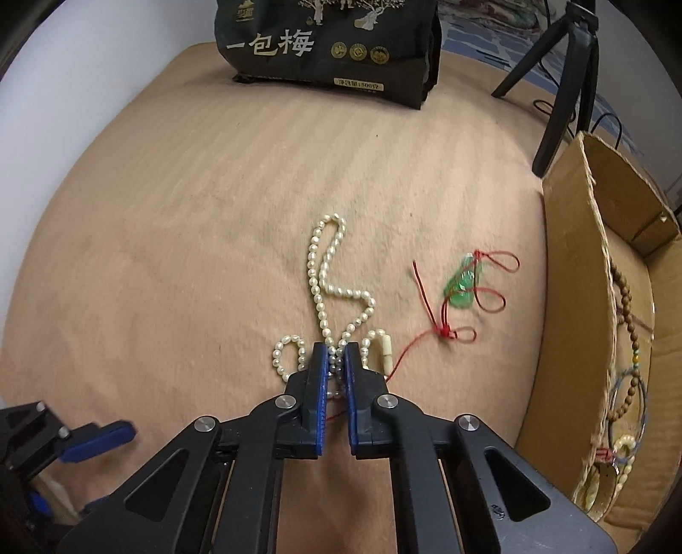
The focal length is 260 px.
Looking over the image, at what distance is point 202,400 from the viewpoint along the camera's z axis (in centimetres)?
11.2

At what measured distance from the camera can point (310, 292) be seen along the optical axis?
0.129 metres

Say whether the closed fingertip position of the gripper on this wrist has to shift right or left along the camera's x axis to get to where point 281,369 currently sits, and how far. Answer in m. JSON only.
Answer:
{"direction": "left", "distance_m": 0.027}

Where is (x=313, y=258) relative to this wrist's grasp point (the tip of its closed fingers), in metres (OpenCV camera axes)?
(-0.013, -0.049, 0.006)

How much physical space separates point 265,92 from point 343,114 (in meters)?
0.098

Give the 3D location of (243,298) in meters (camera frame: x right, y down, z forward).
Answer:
(-0.048, 0.008, 0.130)

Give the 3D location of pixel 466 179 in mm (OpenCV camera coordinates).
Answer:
(87, -69, 150)

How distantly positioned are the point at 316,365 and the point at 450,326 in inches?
2.63

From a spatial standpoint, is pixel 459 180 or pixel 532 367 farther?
pixel 459 180

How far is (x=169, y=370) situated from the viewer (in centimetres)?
11.9

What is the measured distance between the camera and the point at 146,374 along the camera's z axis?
11.8cm

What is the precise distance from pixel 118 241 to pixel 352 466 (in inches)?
8.77

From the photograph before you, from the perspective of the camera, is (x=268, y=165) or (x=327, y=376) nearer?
(x=327, y=376)

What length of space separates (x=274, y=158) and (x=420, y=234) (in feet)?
0.366

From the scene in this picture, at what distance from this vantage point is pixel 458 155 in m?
0.159

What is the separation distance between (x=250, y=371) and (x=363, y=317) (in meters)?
0.060

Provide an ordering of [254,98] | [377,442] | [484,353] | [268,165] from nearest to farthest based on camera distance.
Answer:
[377,442] → [484,353] → [268,165] → [254,98]

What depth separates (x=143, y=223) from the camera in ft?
0.516

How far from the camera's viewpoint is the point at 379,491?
92 mm

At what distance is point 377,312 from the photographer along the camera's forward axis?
123 millimetres

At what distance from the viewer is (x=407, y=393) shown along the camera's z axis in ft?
0.355

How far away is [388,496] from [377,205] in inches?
6.06

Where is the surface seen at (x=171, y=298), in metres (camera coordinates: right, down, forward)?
(-0.097, 0.009, 0.134)

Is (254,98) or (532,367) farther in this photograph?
(254,98)

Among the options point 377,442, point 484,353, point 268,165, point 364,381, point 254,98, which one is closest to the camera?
point 377,442

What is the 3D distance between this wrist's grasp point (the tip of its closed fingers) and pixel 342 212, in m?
0.078

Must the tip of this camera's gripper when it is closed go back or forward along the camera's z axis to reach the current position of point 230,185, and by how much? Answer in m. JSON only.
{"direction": "forward", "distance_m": 0.031}
